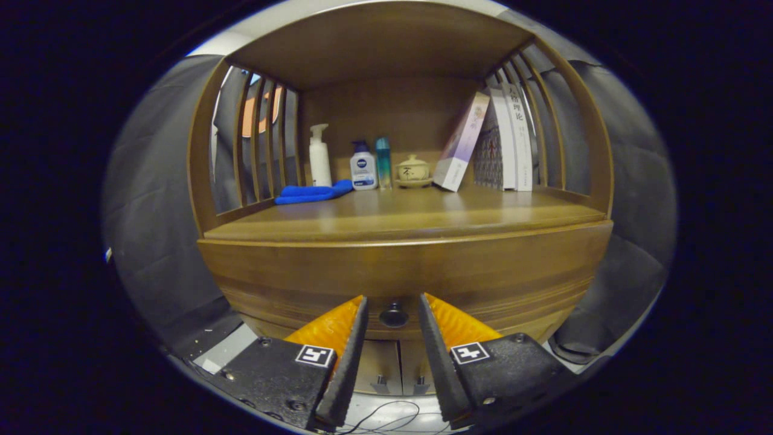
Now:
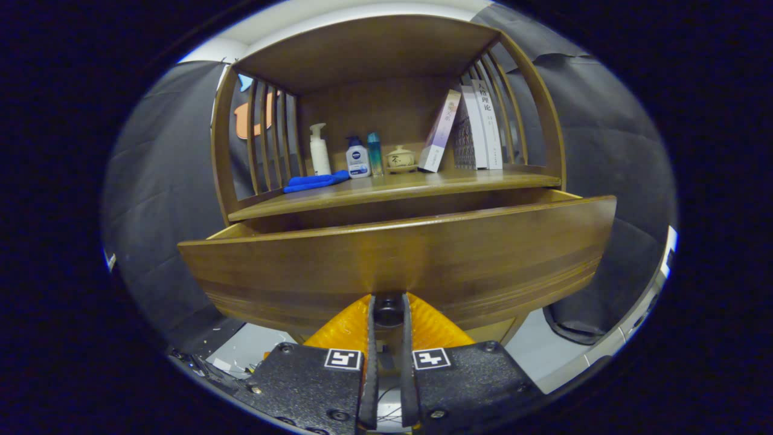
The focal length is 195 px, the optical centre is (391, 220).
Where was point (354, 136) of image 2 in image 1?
[361, 141]
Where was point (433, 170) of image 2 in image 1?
[453, 189]
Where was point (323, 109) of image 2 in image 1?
[327, 107]
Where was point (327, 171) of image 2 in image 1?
[327, 181]
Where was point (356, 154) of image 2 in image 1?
[362, 163]
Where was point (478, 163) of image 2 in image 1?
[506, 183]
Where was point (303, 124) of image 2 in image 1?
[304, 123]
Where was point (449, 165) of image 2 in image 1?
[468, 181]
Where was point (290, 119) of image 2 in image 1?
[289, 117]
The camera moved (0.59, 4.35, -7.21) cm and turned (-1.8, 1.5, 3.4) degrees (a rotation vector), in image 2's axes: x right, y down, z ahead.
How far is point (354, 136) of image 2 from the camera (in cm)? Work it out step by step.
Match in image 1: (361, 141)
Lens distortion: too large to triangulate
Depth by eye: about 50.1 cm
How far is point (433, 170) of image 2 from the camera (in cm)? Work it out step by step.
Match in image 1: (453, 189)
Lens distortion: too large to triangulate
Depth by eye: about 40.5 cm
